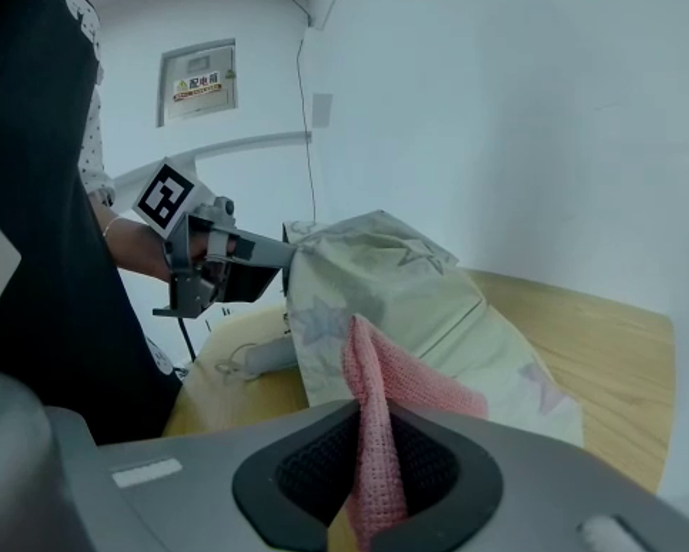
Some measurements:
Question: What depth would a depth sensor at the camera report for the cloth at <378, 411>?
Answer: 8.0 centimeters

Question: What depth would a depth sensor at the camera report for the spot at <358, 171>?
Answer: 93.7 centimeters

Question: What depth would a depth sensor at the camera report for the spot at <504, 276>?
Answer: 39.7 centimeters

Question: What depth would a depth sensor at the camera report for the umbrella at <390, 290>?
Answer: 18.2 centimeters

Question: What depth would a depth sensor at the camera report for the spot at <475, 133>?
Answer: 37.3 centimeters

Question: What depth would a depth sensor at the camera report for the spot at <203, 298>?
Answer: 23.1 centimeters

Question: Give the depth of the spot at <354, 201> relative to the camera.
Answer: 105.9 centimeters

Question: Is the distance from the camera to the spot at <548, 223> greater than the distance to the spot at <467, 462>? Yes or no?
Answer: yes

